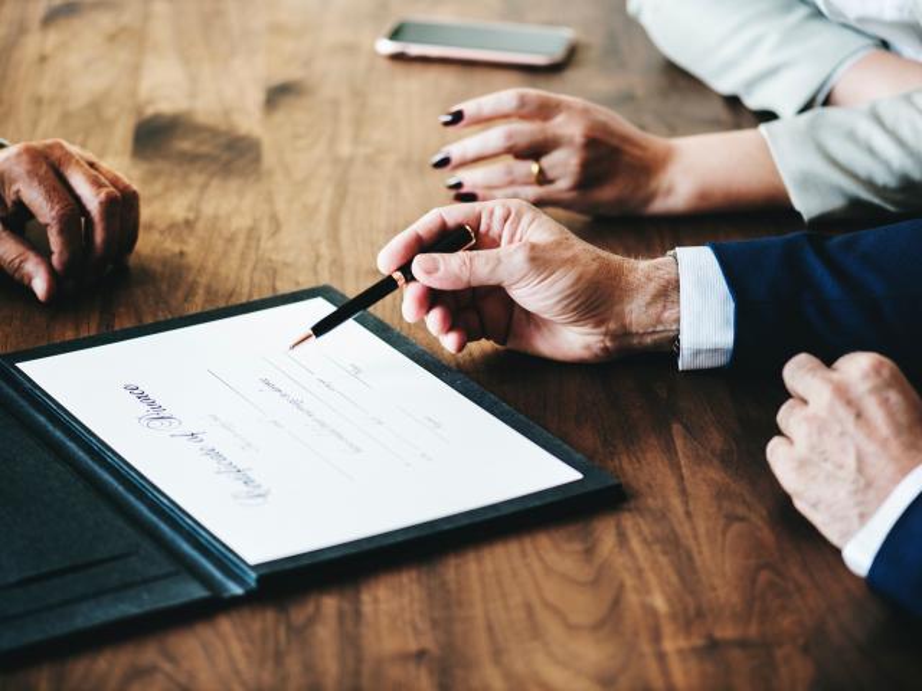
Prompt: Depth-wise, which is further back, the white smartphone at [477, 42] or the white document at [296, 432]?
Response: The farther one is the white smartphone.

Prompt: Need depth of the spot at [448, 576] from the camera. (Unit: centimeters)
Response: The depth is 84.2 centimeters.

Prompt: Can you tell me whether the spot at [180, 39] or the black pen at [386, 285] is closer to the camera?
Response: The black pen at [386, 285] sits closer.

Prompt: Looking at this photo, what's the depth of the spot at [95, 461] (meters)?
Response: Approximately 0.892 meters.

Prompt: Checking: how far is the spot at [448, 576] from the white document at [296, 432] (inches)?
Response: Best guess: 4.9 inches.

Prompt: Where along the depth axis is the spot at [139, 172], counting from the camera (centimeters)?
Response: 122.9 centimeters or so.

